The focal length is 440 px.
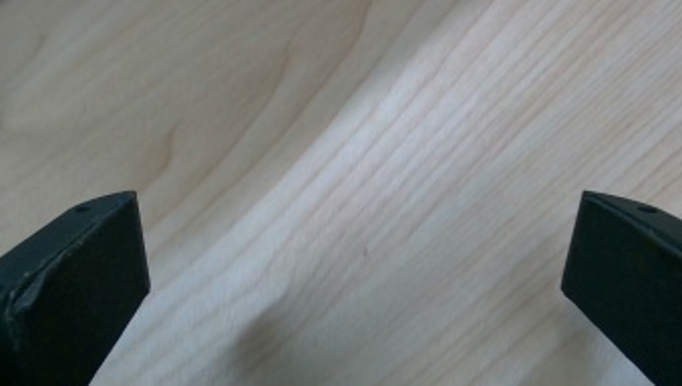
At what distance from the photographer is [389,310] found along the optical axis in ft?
0.43

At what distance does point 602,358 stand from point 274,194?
0.11 meters

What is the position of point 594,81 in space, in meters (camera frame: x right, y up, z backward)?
(0.091, 0.040, -0.162)

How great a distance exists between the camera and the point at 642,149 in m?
0.15

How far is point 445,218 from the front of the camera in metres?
0.14

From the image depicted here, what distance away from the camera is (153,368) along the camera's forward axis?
0.444ft

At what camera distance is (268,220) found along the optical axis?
6.07 inches

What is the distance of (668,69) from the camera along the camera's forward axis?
0.523ft

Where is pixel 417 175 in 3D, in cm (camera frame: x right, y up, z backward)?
(2.6, 0.6, -15.4)

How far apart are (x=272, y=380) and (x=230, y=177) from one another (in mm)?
76

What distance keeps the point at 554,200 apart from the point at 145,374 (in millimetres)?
142

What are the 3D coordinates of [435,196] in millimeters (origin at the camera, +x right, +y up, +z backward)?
(32, -1, -149)

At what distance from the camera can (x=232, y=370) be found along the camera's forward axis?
131 millimetres

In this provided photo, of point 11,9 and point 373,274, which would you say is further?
point 11,9

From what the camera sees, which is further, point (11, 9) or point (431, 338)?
point (11, 9)

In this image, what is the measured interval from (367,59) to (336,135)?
40 mm

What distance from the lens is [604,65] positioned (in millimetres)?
165

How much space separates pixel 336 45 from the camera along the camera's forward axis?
19.2 cm

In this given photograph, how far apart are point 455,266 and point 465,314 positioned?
15mm

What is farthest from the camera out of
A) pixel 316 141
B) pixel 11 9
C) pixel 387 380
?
pixel 11 9

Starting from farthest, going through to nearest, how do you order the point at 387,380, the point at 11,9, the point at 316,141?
the point at 11,9 → the point at 316,141 → the point at 387,380

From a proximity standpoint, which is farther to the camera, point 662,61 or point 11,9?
point 11,9

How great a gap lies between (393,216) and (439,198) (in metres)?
0.02
